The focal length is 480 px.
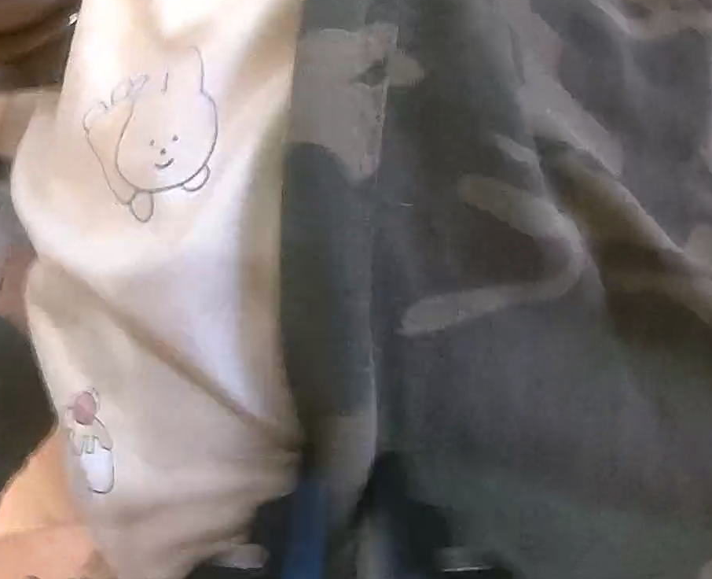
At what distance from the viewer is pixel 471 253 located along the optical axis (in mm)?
126

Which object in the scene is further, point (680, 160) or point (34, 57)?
point (34, 57)

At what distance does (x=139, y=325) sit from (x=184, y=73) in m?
0.065

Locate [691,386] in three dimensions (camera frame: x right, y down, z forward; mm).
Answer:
(113, 29, 131)

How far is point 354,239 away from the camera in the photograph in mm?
113

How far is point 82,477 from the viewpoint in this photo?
0.106 meters

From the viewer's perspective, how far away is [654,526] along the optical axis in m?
0.125

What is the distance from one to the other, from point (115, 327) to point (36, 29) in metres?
0.175

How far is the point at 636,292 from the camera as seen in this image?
13.6 cm

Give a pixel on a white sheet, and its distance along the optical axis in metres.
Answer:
(180, 168), 0.109 metres

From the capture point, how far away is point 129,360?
0.109 m

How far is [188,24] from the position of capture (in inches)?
4.41

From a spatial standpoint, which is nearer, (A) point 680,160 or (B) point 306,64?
(B) point 306,64

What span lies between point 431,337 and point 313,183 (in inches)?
1.92

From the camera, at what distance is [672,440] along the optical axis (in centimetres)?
12.7

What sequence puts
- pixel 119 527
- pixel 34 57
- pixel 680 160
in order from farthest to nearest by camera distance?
pixel 34 57, pixel 680 160, pixel 119 527

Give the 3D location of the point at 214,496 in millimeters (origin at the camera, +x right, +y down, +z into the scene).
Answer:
(-35, 50, 108)

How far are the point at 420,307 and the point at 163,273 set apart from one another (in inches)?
2.55
